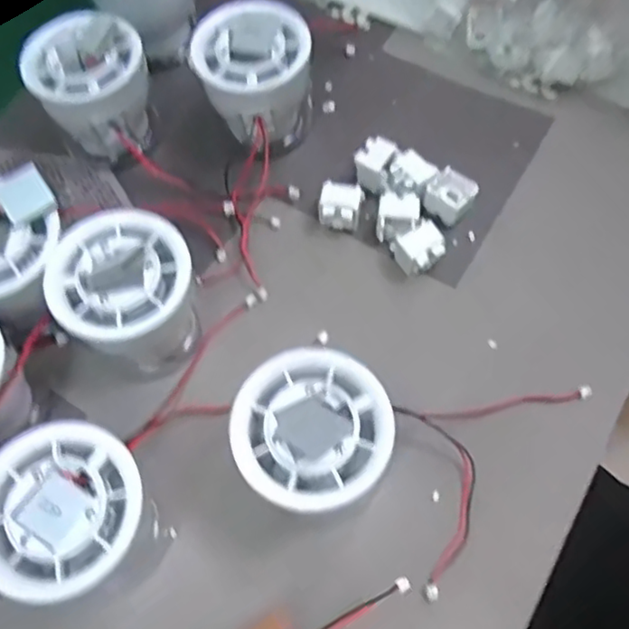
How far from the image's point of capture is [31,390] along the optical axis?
28.7 centimetres

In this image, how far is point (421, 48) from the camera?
382mm

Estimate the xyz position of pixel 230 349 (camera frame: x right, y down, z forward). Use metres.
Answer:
(-0.040, 0.017, 0.304)

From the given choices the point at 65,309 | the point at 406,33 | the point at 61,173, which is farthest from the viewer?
the point at 406,33

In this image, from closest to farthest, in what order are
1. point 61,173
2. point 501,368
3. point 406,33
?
point 501,368
point 61,173
point 406,33

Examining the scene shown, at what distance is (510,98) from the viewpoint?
0.359 m

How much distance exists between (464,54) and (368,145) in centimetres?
9.9

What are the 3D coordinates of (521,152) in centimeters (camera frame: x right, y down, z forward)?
(11.1, -8.7, 34.3)

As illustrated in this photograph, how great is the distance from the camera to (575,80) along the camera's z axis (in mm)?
351

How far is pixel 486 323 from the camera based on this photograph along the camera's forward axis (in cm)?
30.1

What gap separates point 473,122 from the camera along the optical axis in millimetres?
353

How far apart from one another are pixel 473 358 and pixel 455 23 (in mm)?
205

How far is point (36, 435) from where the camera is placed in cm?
23.2

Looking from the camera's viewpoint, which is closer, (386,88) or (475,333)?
(475,333)

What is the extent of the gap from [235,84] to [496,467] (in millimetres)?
212

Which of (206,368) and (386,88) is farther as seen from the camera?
(386,88)

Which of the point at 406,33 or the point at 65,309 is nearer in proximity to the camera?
the point at 65,309

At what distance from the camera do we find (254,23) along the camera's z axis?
12.19 inches

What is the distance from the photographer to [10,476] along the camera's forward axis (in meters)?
0.225

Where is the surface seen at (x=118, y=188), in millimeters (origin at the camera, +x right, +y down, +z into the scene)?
(-104, -67, 341)

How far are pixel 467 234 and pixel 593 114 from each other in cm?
10.3

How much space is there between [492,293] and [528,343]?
31 millimetres

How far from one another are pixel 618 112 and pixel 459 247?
0.400 feet
